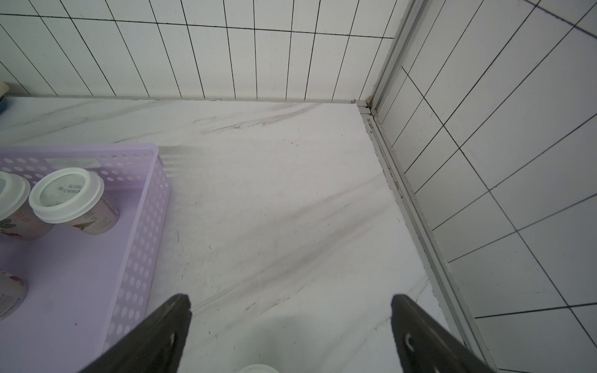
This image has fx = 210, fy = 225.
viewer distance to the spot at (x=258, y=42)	46.1 cm
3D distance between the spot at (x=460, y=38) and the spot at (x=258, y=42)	37.8 cm
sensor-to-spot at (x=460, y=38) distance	34.7 cm
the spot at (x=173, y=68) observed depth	48.8 cm
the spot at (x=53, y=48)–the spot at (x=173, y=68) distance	23.2 cm
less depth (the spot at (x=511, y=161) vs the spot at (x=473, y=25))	the spot at (x=511, y=161)
